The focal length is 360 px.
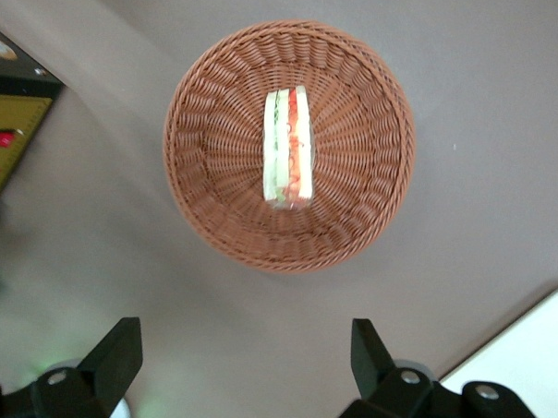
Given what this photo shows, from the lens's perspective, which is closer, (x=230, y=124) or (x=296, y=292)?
(x=230, y=124)

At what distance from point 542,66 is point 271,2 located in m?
0.330

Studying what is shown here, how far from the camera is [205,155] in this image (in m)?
0.470

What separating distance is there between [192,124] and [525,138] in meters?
0.412

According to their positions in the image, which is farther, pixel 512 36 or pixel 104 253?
pixel 104 253

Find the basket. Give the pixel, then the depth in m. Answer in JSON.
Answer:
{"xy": [208, 167], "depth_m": 0.472}

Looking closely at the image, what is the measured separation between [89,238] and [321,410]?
44.9 cm

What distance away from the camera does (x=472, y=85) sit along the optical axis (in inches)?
17.05

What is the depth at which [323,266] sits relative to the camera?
44.9 centimetres

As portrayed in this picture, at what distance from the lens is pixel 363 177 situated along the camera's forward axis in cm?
46.0

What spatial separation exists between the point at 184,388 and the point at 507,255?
0.526 m

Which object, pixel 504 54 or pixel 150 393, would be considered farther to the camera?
pixel 150 393

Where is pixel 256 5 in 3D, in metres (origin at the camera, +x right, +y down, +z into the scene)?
(-0.028, -0.246, 0.430)

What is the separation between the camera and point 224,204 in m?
0.482

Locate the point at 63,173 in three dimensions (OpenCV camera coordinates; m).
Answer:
(-0.307, -0.050, 0.504)

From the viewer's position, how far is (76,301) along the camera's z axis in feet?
1.824

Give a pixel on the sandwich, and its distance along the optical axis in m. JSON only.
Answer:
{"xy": [286, 148], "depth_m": 0.373}

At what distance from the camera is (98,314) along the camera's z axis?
559mm

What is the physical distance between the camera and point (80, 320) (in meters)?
0.564
